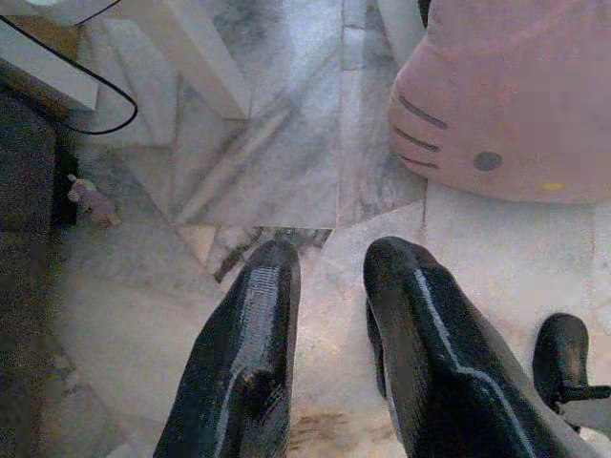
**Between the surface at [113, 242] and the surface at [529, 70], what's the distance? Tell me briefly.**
About 68.5 cm.

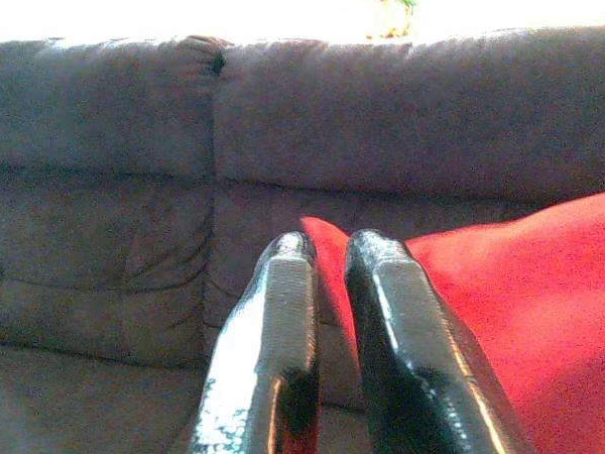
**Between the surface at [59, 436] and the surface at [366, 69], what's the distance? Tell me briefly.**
About 61.2 cm.

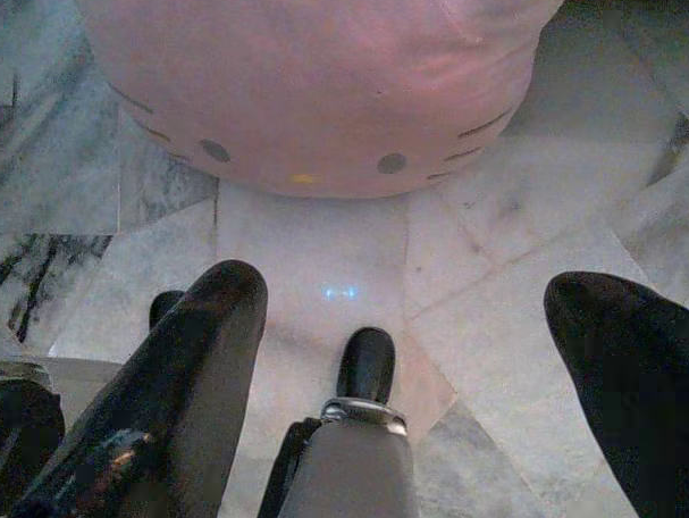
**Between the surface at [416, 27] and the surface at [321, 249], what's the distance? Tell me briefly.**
About 36.2 cm.

